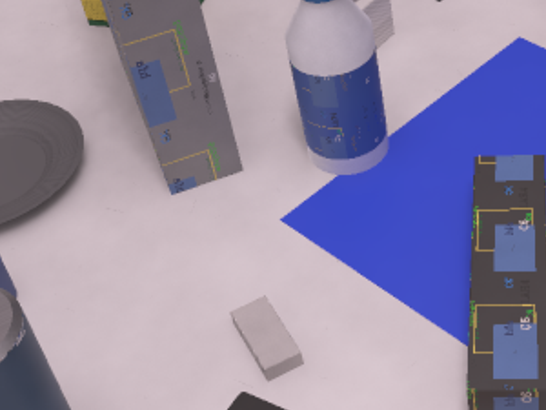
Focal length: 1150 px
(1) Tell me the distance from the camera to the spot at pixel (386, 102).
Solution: Around 87.8cm.
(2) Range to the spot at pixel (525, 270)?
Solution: It's 68.7cm away.
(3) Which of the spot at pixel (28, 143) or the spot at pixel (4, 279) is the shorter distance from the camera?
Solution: The spot at pixel (4, 279) sits closer.
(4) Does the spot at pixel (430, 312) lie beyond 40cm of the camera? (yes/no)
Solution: Yes.
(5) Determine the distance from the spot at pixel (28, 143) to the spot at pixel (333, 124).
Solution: approx 25.5cm
